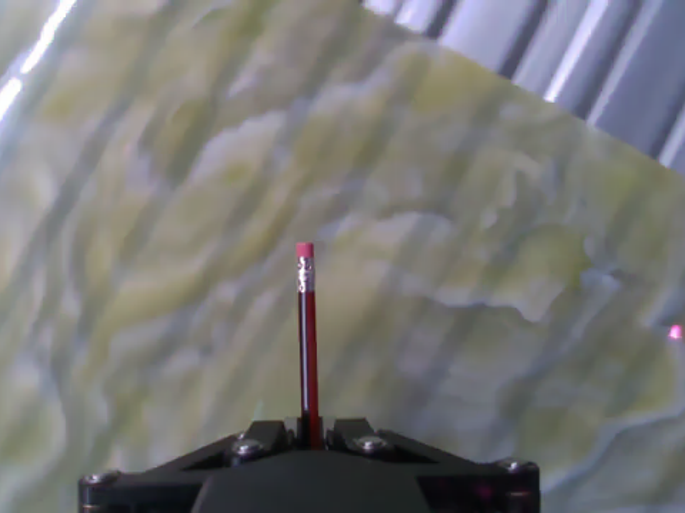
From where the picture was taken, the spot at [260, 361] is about 340 millimeters away.
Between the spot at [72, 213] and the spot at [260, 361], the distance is 130 millimeters.
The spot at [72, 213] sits 346 millimeters from the camera.
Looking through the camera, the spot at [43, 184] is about 348 millimeters away.
